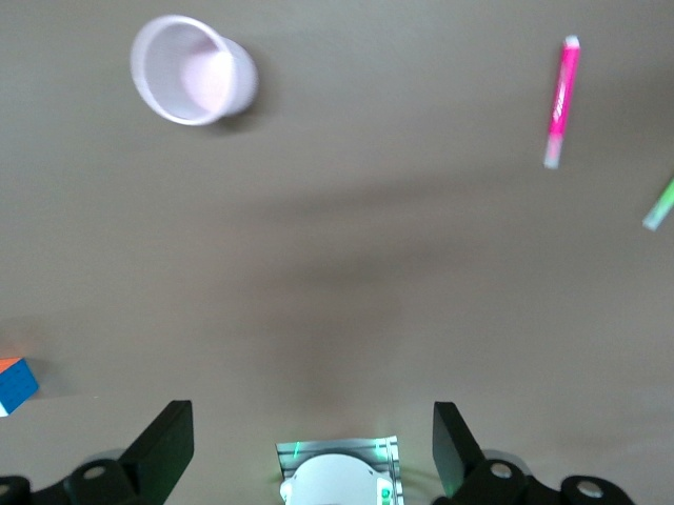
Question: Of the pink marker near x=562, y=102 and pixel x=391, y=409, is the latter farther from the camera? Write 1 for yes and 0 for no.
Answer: 1

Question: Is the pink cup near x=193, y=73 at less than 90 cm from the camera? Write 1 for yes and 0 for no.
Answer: 1

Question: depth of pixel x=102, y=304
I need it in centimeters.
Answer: roughly 56.8 cm

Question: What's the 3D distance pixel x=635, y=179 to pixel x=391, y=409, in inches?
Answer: roughly 17.5 in

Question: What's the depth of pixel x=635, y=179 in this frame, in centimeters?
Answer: roughly 47.5 cm

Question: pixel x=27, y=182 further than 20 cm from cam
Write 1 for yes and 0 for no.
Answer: 1

